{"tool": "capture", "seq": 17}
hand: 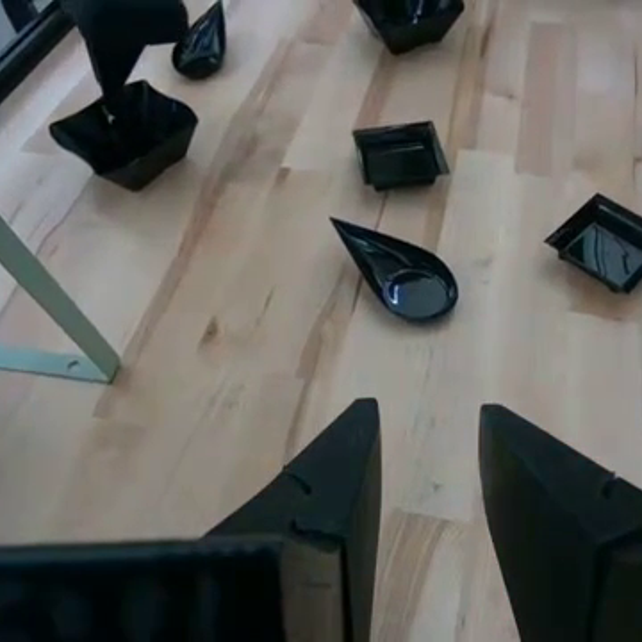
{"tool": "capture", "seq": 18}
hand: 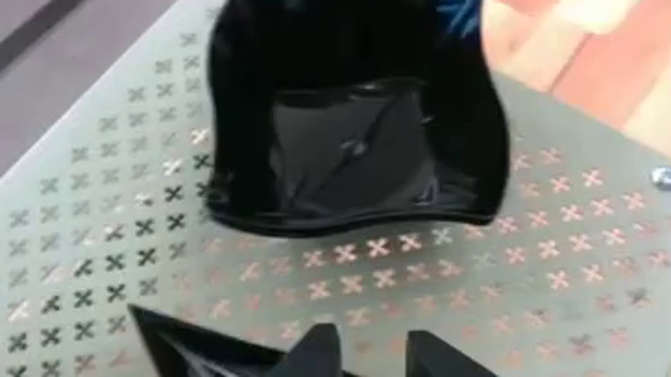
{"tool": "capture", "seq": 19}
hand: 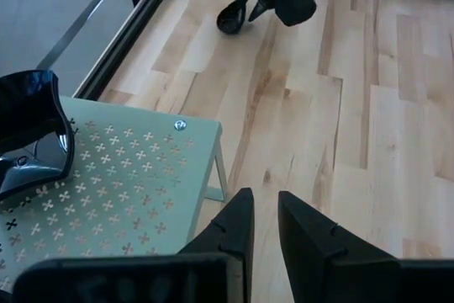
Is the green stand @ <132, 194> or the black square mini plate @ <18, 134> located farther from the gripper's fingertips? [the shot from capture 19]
The black square mini plate
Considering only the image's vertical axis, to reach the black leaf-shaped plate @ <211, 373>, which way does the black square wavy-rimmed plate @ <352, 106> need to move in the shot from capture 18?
Down
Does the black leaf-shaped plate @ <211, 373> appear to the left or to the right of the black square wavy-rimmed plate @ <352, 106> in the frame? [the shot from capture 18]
Left
